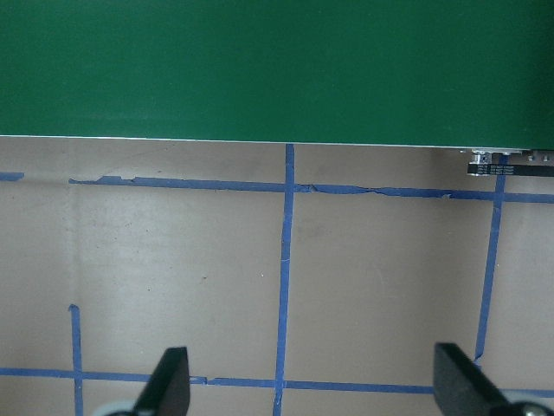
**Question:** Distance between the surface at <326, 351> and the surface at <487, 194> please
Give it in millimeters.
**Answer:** 262 mm

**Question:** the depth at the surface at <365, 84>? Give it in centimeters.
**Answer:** 37.1 cm

